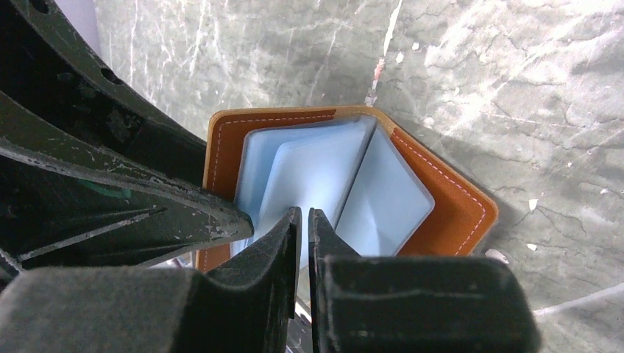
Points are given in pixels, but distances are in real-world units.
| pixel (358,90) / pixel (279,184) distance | 67 millimetres. |
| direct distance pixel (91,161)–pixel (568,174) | 162 millimetres. |
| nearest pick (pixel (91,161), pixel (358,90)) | Pixel (91,161). |
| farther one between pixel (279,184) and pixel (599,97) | Pixel (279,184). |
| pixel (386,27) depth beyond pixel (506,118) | 26 millimetres. |
